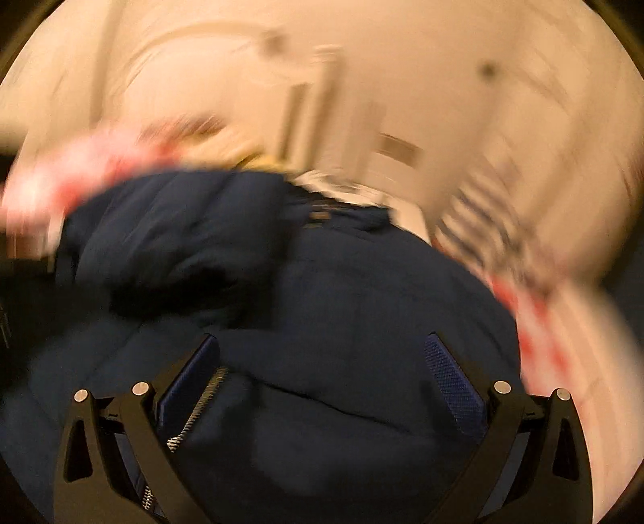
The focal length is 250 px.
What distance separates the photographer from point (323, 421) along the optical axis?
0.126 metres

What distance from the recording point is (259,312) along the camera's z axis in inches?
7.40

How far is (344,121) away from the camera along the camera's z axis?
35.64 inches

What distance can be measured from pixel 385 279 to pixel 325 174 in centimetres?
86.0

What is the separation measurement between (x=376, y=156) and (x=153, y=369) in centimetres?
104.4

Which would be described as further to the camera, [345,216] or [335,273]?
[345,216]

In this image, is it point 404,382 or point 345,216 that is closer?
point 404,382

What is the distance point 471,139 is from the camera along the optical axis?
2.622 feet

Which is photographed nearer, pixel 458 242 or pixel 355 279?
pixel 355 279

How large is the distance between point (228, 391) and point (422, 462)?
0.128 m

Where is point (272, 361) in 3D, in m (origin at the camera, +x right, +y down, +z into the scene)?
(-0.034, 0.064, 0.155)

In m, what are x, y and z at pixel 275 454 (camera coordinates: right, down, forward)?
(-0.026, 0.101, 0.103)

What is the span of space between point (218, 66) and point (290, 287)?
1.207m

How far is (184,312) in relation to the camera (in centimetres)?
16.6

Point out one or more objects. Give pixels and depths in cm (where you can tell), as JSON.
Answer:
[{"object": "jacket", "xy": [342, 323], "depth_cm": 19.7}, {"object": "zipper", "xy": [197, 411]}]

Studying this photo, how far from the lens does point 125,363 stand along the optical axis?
11.5 centimetres

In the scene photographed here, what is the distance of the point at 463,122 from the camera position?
770 mm

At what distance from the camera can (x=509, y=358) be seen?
0.171 meters
